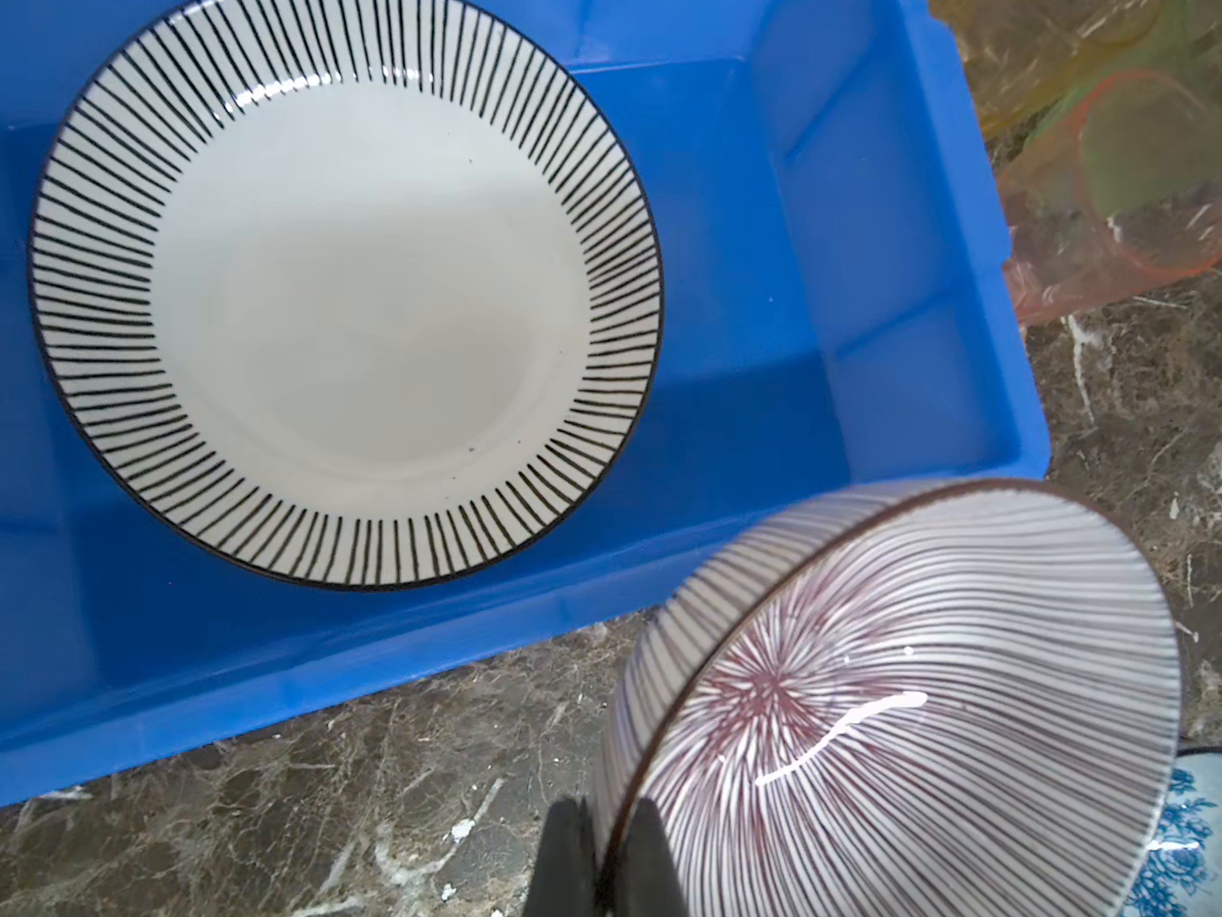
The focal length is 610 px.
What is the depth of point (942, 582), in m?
0.13
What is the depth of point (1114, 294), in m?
0.27
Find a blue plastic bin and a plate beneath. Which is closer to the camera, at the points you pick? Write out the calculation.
Blue plastic bin: at (5, 640), depth: about 19.2 cm
Plate beneath: at (344, 262), depth: about 24.8 cm
Comparison: 19.2 < 24.8
Answer: blue plastic bin
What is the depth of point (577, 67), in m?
0.29
